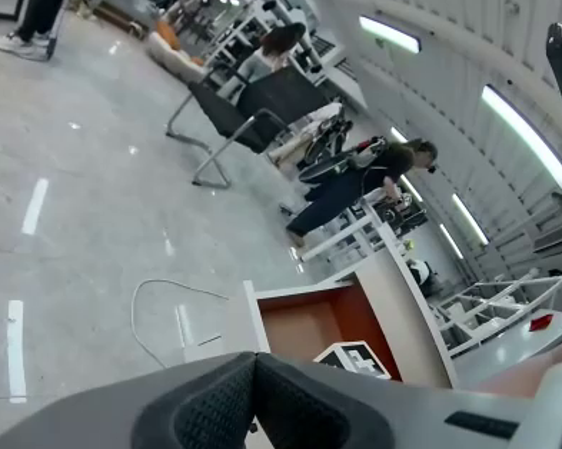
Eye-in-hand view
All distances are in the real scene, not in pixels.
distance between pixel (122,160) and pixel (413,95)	474.2 centimeters
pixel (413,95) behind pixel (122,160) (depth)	264.7 centimeters
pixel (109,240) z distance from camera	64.3 centimeters
